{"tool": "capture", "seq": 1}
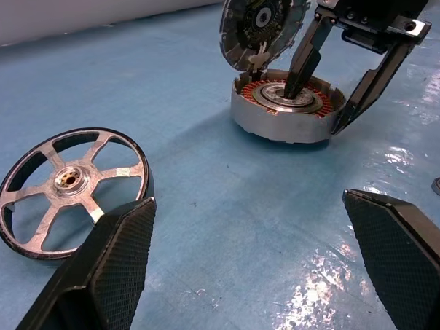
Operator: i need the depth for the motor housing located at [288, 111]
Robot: 22.4 centimeters.
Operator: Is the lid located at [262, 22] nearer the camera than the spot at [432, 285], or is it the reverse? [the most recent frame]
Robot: The spot at [432, 285].
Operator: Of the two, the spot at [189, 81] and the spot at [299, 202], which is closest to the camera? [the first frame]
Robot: The spot at [299, 202].
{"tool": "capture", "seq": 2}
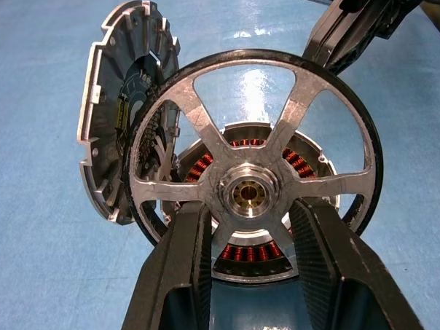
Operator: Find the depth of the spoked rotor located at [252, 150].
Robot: 9.0 centimeters.
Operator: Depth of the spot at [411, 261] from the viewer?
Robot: 14.5 centimeters.
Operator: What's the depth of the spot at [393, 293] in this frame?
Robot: 5.7 centimeters.
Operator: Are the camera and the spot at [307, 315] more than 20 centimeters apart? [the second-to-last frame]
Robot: Nope.
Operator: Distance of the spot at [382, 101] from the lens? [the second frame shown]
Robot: 21.2 centimeters.
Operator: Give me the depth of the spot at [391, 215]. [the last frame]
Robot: 15.9 centimeters.
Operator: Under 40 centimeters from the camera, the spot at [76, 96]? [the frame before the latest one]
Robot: Yep.
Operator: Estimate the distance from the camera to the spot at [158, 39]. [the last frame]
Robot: 12.6 centimeters.
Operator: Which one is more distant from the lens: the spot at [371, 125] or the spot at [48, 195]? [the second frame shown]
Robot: The spot at [48, 195].
